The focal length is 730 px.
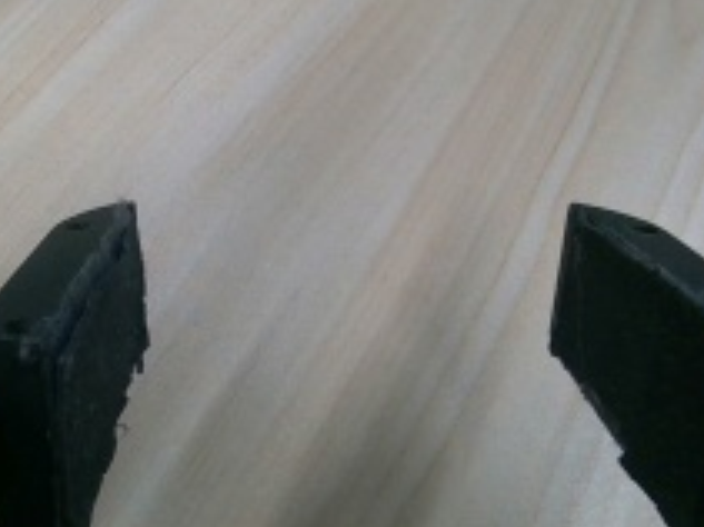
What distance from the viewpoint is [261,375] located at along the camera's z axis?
135 millimetres

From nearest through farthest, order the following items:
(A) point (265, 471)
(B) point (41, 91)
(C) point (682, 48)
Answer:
(A) point (265, 471), (B) point (41, 91), (C) point (682, 48)

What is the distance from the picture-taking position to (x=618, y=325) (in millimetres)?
89

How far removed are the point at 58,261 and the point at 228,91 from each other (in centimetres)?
9.3

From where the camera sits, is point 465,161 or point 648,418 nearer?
point 648,418

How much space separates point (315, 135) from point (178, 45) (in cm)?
4.0

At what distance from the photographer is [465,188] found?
0.155 metres

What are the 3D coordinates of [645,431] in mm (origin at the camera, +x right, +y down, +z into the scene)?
(33, 19, 86)

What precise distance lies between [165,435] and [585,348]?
2.89 inches

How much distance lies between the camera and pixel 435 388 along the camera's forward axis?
0.452 ft

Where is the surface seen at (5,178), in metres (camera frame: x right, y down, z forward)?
(-0.073, -0.018, 0.145)

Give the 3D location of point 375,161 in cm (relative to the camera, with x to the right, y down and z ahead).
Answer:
(0.5, -2.2, 15.6)

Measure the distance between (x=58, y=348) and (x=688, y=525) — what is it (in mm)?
65

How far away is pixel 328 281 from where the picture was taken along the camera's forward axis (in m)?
0.144

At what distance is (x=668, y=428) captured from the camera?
82mm

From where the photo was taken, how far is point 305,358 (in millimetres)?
137

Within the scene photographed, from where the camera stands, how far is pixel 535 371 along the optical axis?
0.141 meters

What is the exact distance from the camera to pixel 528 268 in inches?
5.90

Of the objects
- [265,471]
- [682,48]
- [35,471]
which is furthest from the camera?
[682,48]

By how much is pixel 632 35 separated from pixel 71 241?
149 millimetres

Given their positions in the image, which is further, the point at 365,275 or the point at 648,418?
the point at 365,275

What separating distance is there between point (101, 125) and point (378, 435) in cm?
8.7
